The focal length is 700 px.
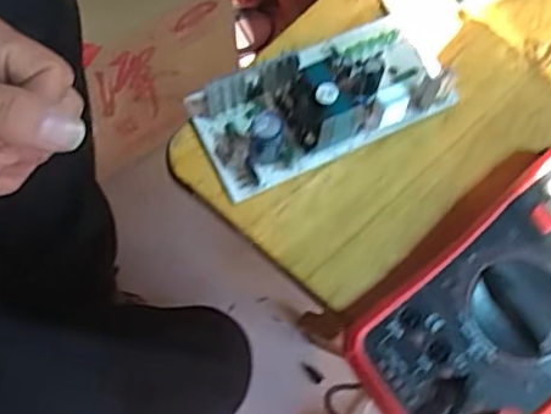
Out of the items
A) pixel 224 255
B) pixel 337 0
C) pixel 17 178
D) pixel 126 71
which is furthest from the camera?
pixel 224 255

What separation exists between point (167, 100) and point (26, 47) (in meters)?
0.593

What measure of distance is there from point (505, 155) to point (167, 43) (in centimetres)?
50.2

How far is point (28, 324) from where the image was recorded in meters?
0.573

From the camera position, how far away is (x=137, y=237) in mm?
969

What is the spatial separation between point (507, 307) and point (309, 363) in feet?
1.969

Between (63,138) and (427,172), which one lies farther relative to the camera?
(427,172)

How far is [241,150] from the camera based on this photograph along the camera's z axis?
39.2cm

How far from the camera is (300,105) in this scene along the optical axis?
1.234 ft

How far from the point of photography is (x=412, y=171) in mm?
401

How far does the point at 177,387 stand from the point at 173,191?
0.403m

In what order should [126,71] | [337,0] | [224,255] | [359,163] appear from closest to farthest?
[359,163] < [337,0] < [126,71] < [224,255]

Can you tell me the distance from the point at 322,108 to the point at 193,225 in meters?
0.617

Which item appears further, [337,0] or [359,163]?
[337,0]

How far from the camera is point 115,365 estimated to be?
0.587 meters

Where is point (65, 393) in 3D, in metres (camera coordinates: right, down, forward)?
(-0.156, 0.137, 0.543)

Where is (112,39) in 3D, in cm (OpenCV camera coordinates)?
(-16.9, -17.4, 71.6)

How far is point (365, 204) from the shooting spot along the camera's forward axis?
391mm

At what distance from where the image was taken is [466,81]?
0.418 metres

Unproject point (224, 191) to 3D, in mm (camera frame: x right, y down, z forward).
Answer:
(-28, -9, 388)

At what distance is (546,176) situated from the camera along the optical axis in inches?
13.45

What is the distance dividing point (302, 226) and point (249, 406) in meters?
0.555

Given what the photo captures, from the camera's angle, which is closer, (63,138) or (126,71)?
(63,138)
